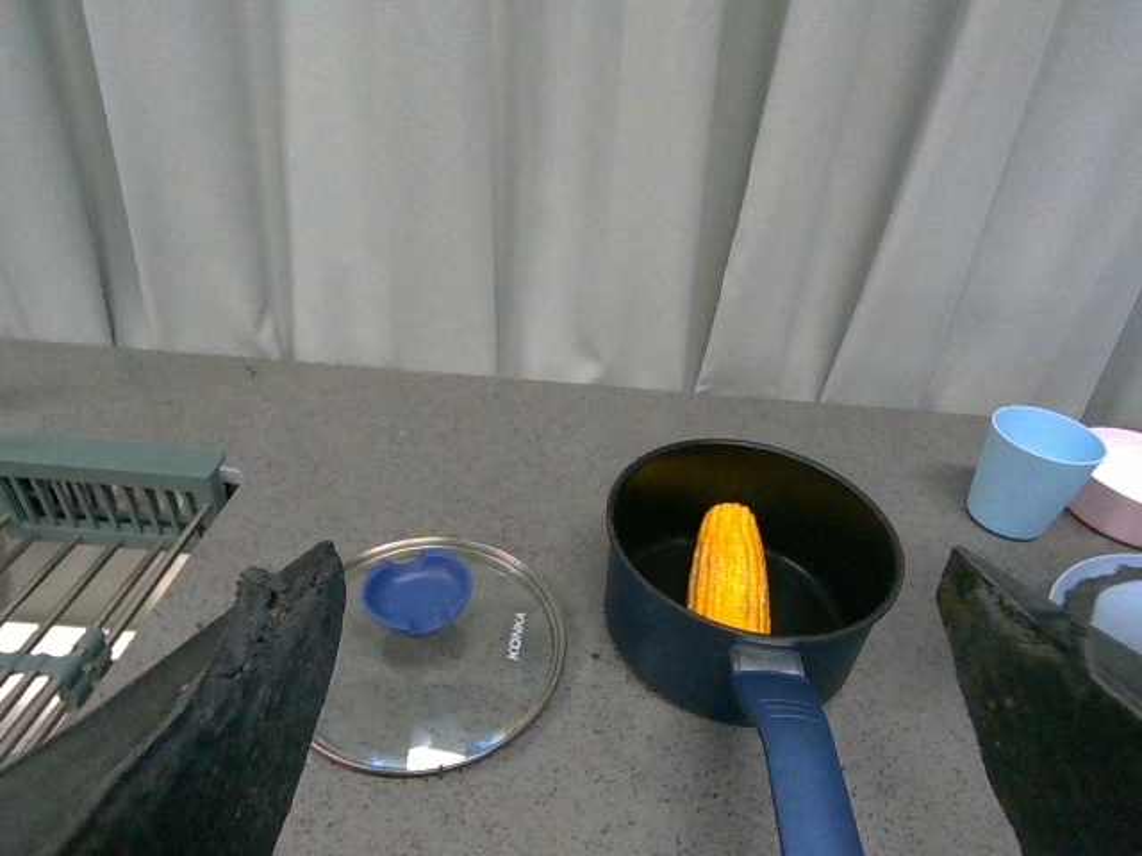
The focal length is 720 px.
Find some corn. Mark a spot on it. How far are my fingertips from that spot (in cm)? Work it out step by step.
Where the fingertips would meet: at (642, 568), depth ≈ 10.2 cm
Corn: at (727, 592), depth ≈ 39.8 cm
Ahead = object depth - fingertip depth = 39.8 - 10.2 = 29.6 cm
Right of the fingertips ≈ 7.8 cm
Down from the fingertips ≈ 6.8 cm
Total distance = √(ahead² + right² + down²) = √(29.6² + 7.8² + 6.8²) = 31.4 cm
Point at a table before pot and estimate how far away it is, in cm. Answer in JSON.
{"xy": [363, 459], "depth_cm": 58.6}
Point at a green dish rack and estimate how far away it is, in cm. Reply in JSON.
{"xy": [104, 512], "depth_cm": 59.2}
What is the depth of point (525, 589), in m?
0.469
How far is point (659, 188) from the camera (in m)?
0.589
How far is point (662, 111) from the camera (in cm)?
55.6
